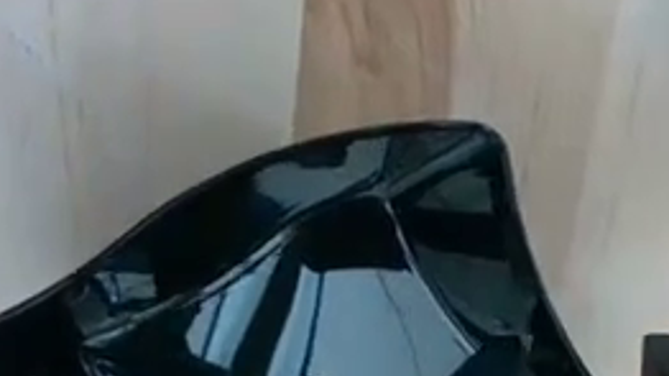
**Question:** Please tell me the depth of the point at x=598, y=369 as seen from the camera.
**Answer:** 13.1 cm

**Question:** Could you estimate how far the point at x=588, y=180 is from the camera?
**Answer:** 12.2 cm

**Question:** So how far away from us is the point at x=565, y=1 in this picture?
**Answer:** 11.5 cm

